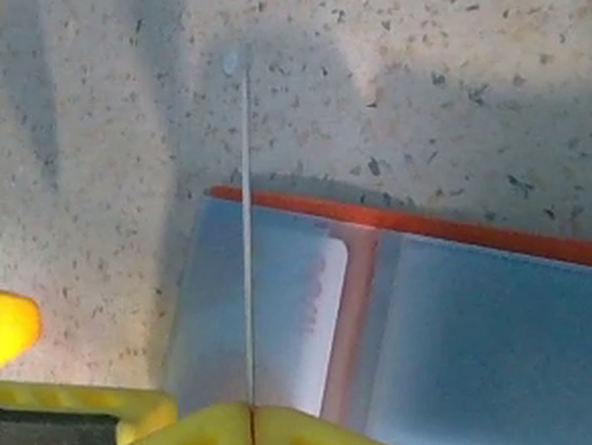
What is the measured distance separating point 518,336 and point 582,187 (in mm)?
32

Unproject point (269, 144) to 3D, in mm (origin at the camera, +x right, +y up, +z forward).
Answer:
(-8, 22, 225)

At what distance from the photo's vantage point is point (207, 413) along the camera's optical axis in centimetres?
8.8

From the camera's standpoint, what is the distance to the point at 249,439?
82 millimetres

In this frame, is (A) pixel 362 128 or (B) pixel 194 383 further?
(B) pixel 194 383

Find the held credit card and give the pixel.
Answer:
(247, 229)

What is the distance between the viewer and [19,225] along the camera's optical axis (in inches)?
13.41

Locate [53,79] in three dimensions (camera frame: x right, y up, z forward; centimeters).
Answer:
(-10.6, 6.2, 33.7)

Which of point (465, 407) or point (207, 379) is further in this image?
point (207, 379)

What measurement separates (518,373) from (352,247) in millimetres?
49

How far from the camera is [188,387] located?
0.760ft

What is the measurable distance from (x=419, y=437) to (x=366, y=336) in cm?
2.5

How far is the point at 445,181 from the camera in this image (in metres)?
0.180

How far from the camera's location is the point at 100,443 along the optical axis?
16.3cm

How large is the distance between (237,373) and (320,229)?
0.048 metres

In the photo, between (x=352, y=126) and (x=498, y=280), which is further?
(x=352, y=126)

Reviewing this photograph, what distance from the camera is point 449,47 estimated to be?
0.183 m

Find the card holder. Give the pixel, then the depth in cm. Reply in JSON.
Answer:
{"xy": [485, 350], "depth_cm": 15.4}

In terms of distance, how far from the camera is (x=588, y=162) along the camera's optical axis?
15.6cm
